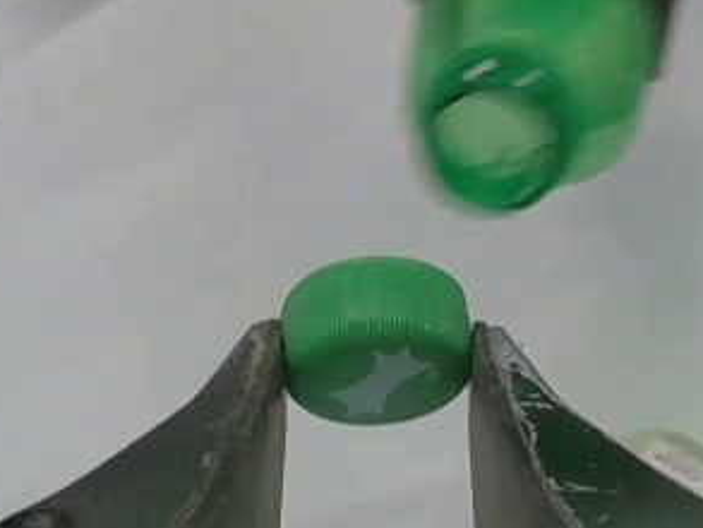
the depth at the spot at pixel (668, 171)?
16.5 inches
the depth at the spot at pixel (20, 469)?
25.2 inches
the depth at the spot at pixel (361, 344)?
5.2 inches
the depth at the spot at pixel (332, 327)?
5.2 inches
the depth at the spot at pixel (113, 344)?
23.5 inches
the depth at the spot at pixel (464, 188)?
7.8 inches
